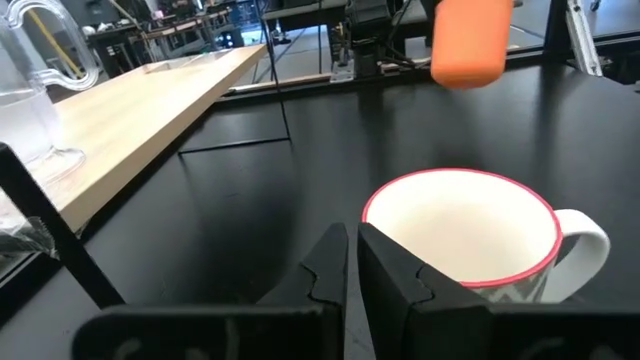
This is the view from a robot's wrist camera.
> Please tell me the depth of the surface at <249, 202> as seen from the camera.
Around 38.9 centimetres.
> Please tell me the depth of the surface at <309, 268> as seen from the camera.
Around 7.2 centimetres.
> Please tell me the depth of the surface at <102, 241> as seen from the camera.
Around 37.6 centimetres.
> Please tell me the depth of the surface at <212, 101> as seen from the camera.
Around 29.2 centimetres.
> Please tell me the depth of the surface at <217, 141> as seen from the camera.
Around 57.6 centimetres.
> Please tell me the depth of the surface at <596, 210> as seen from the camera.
Around 27.6 centimetres.
